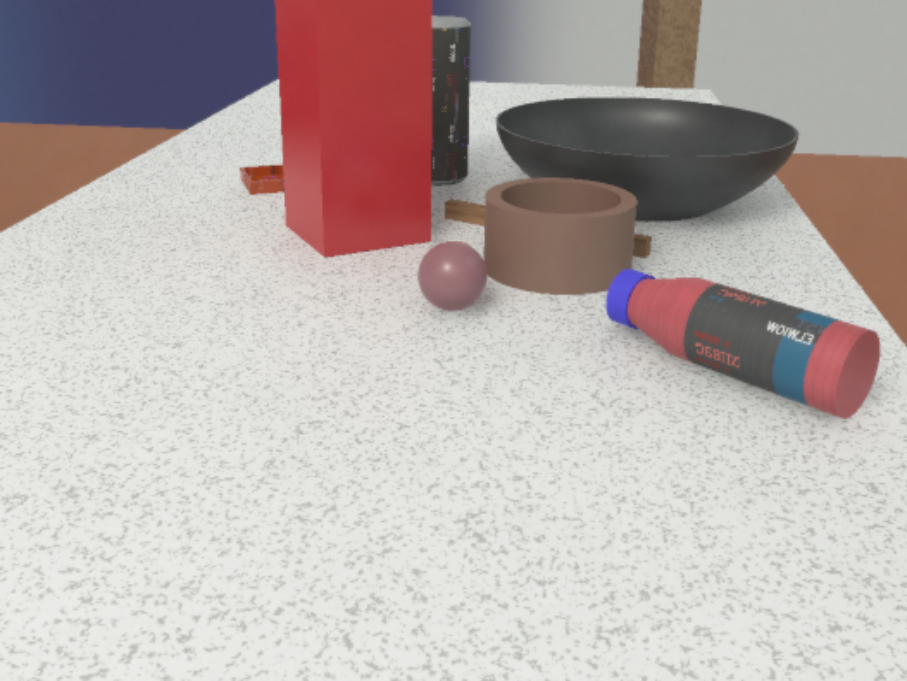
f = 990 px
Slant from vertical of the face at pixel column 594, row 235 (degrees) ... 0
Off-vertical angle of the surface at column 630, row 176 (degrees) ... 28
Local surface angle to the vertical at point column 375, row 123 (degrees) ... 0
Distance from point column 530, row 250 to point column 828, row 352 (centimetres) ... 20.1
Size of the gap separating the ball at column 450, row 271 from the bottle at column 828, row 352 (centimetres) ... 7.2
